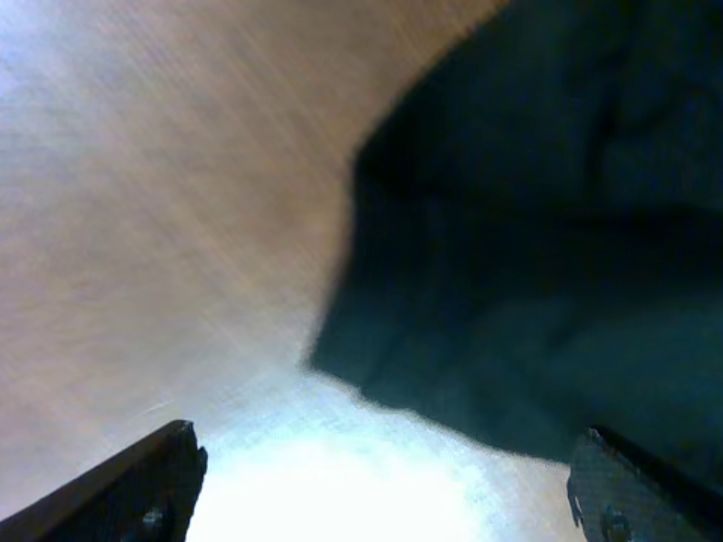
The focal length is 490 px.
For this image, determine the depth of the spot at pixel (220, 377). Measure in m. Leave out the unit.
0.142
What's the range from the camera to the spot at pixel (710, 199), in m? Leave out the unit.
0.125
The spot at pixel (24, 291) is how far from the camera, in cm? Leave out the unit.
13.6
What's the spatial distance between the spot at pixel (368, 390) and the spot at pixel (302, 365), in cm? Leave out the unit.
2.1
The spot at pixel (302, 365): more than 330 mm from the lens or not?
No
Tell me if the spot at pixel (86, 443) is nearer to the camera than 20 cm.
Yes
